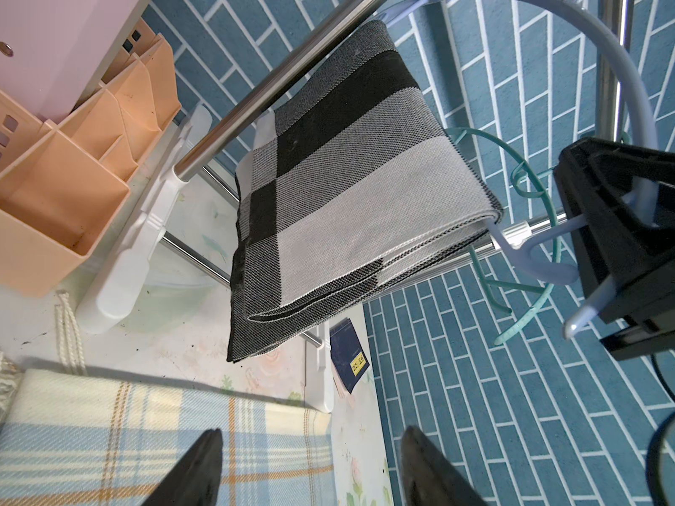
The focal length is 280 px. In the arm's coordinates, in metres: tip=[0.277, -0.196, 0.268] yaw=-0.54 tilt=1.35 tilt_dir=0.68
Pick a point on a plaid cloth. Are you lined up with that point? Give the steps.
Plaid cloth: at (366, 201)
Going straight down, the gripper lands at: (30, 477)
Offset right in the image ≈ 0.049 m
Offset up in the image ≈ 0.155 m
Image right, in the arm's axes = (cos(yaw), sin(yaw)) = (cos(-0.54), sin(-0.54)) = (0.858, -0.514)
Image up, in the arm's axes = (-sin(yaw), cos(yaw)) = (0.514, 0.858)
Move = offset right × image right + offset up × image up = 0.049 × (0.858, -0.514) + 0.155 × (0.514, 0.858) = (0.122, 0.108) m
Target = tip + move = (0.277, -0.196) + (0.122, 0.108) = (0.399, -0.088) m
Distance to move = √(0.122² + 0.108²) = 0.163 m
Lined up (within 0.02 m)? 0.163 ≥ 0.02, so no
